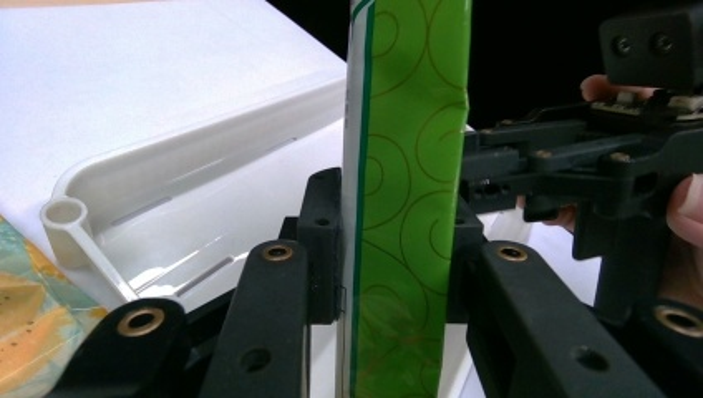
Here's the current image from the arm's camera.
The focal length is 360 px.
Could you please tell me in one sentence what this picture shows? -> A black gripper is holding a green packet with a swirl pattern above a white plastic tray, while a hand and another black mechanical device are visible on the right.
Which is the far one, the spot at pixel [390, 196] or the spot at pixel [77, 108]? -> The spot at pixel [77, 108]
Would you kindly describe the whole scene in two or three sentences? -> In the centre, the jaws of a black gripper hold a green packet decorated with curling lines. Behind it is a white plastic tray on a white surface, with part of a colourful item in blue-green, yellow and orange at the left edge. On the right, a person's fingers can be seen around another black mechanical device, against a dark background.
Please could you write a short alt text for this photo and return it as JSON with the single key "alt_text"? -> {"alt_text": "A black gripper holding a green swirl-patterned packet over a white plastic tray, with a hand and black mechanical parts to the right."}
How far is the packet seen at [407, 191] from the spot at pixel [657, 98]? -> 14.1 centimeters
